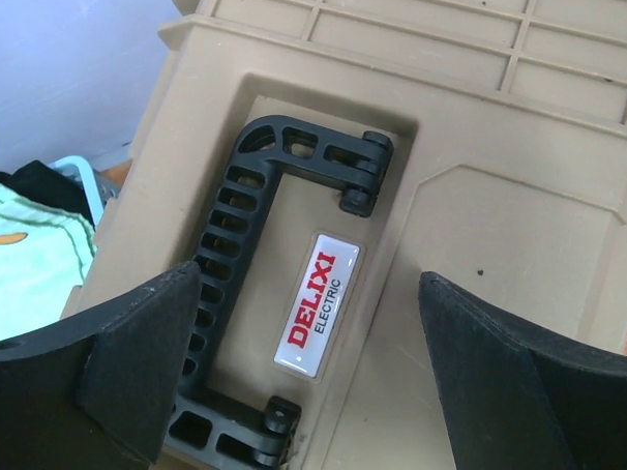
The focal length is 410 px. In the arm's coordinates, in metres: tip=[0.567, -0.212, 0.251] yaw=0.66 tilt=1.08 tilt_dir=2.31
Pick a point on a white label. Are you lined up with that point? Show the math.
White label: at (304, 341)
Spot straight below the gripper: (316, 280)
Gap right in the picture: about -0.005 m
Gap up in the picture: about -0.026 m
Picture right, in the arm's axes = (cos(yaw), sin(yaw)) = (cos(0.66), sin(0.66)) = (0.790, 0.613)
Picture up, in the arm's axes = (-sin(yaw), cos(yaw)) = (-0.613, 0.790)
Move = gap right * picture right + gap up * picture up = -0.005 * (0.790, 0.613) + (-0.026) * (-0.613, 0.790) = (0.012, -0.024) m
Goal = tip + move = (0.567, -0.212) + (0.012, -0.024) = (0.579, -0.236) m
Distance to move = sqrt(0.012^2 + (-0.024)^2) = 0.027 m
Lined up (within 0.02 m)? 0.027 >= 0.02, so no
